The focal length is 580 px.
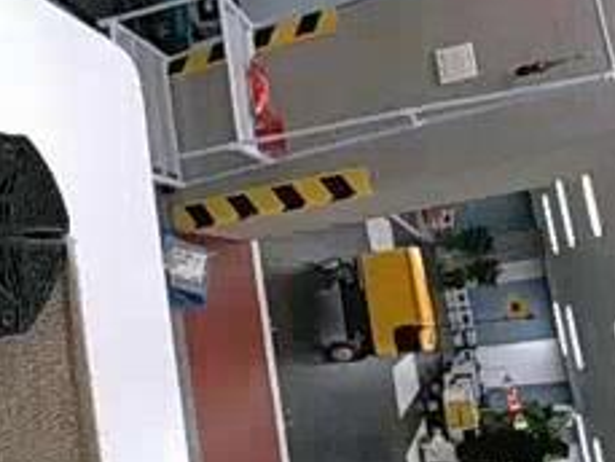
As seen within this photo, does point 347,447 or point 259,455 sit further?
point 347,447

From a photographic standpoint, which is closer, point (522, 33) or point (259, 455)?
point (522, 33)

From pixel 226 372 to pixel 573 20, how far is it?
6.262 feet

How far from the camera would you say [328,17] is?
2.191m

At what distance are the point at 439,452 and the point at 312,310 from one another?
5.121 m

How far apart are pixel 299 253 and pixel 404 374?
12.796ft

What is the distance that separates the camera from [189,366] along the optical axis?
7.458 feet

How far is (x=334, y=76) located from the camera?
2.159 meters

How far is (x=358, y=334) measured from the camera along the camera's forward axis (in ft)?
13.643

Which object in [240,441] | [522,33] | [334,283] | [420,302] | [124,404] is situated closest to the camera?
[124,404]

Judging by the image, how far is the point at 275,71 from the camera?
7.298 feet

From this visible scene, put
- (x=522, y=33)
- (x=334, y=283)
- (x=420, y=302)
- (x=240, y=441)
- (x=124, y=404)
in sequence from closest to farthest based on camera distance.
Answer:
1. (x=124, y=404)
2. (x=522, y=33)
3. (x=240, y=441)
4. (x=420, y=302)
5. (x=334, y=283)

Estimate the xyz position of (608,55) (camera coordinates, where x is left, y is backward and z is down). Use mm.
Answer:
(-850, -1717, -500)

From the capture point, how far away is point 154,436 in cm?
53.7

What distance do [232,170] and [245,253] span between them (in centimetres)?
93.8

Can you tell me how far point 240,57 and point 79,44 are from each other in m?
1.536

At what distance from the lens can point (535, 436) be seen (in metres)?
8.623

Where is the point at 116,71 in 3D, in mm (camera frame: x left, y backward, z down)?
(197, -587, -165)

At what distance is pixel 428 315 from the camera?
4078 mm

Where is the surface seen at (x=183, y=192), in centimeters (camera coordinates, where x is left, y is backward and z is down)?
(49.3, -228.1, -15.4)

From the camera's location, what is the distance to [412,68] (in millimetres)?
2078

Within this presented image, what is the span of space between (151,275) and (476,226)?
43.805 feet

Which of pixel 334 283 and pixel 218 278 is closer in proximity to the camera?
pixel 218 278
